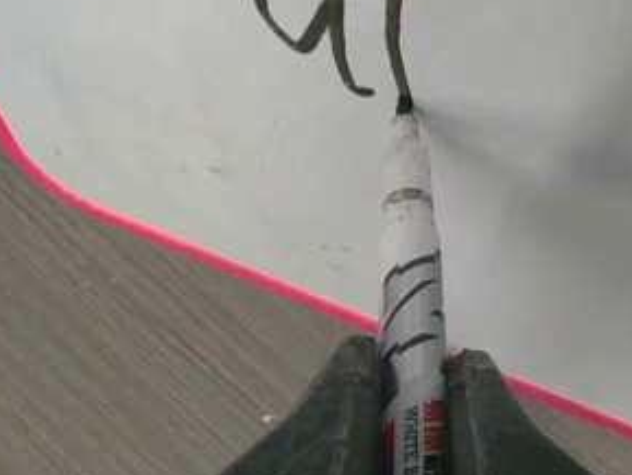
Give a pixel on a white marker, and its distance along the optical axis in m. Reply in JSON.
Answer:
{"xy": [412, 246], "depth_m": 0.148}

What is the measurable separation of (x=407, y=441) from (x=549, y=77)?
0.229 ft

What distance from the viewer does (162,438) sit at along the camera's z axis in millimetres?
334

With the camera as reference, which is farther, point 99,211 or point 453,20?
point 99,211

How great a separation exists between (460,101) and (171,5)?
0.061 metres

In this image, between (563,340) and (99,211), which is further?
(99,211)

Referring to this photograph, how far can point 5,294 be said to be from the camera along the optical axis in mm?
348

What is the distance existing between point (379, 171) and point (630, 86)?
2.71 inches

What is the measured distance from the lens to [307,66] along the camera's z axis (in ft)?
0.611

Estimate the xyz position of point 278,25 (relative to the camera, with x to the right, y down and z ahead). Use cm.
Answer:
(-0.6, -4.0, 18.0)

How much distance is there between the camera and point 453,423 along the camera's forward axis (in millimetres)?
119

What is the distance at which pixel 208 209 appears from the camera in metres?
0.261

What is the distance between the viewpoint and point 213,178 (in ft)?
0.804

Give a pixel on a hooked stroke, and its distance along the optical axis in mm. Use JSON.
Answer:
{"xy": [331, 5], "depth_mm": 168}

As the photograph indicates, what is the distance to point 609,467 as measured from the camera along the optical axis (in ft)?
0.915

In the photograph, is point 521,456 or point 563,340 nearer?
point 521,456

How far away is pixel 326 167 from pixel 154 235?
94mm

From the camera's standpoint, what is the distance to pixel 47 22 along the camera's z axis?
22.0cm

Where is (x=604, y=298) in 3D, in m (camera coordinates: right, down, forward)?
(0.065, 0.014, 0.205)
